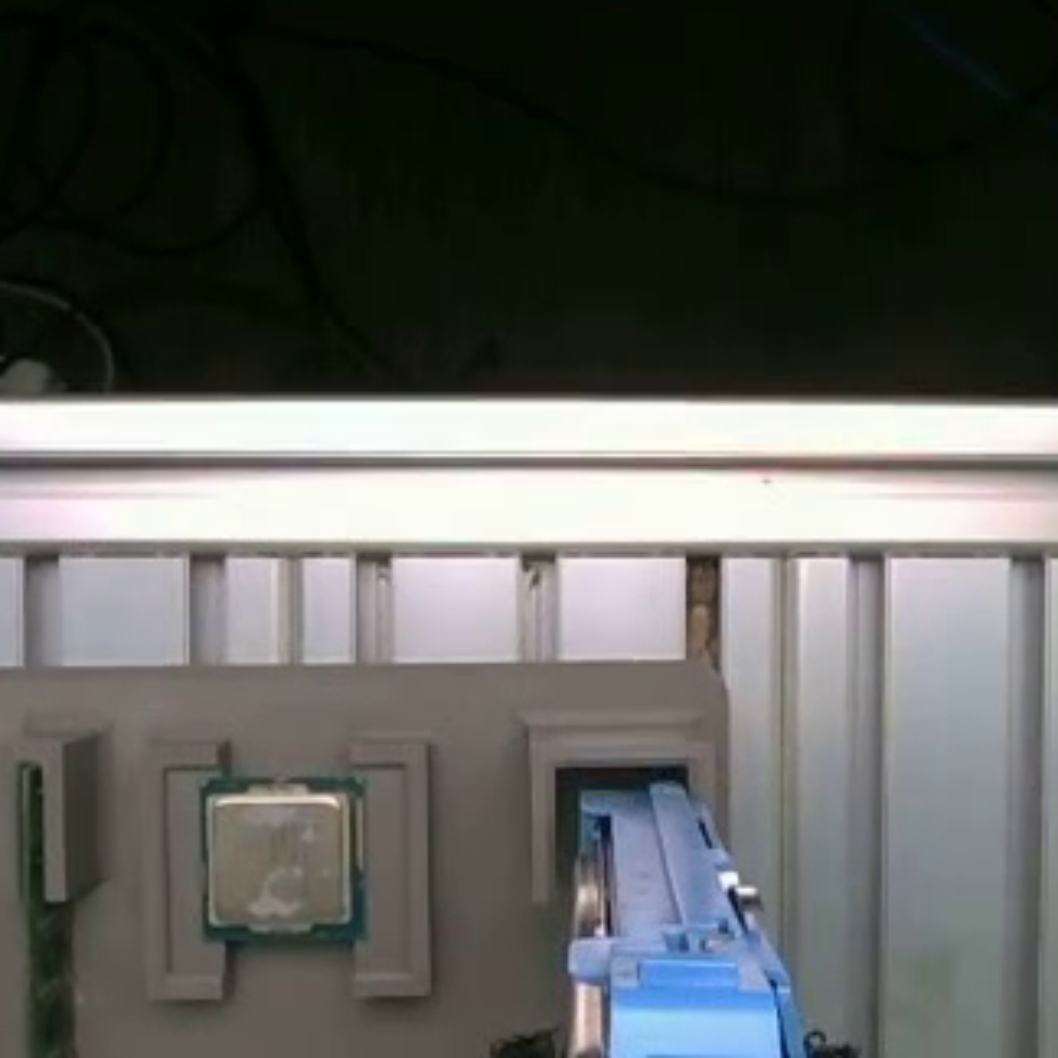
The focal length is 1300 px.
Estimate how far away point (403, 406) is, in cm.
30.9
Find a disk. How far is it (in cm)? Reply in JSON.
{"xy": [664, 899], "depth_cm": 17.7}
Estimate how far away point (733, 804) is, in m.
0.314
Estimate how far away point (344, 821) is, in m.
0.292
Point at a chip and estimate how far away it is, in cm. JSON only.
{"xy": [279, 857], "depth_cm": 29.1}
